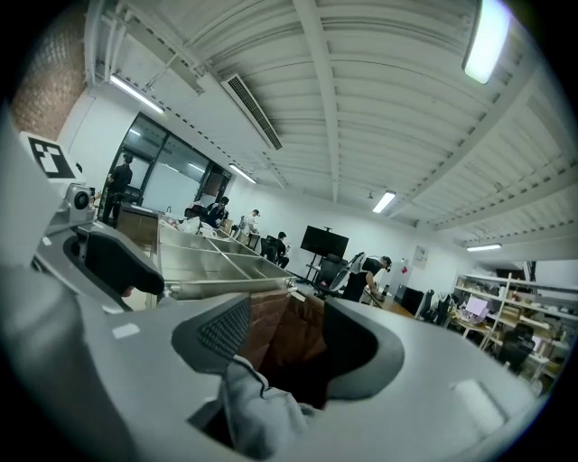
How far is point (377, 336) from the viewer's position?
0.157 feet
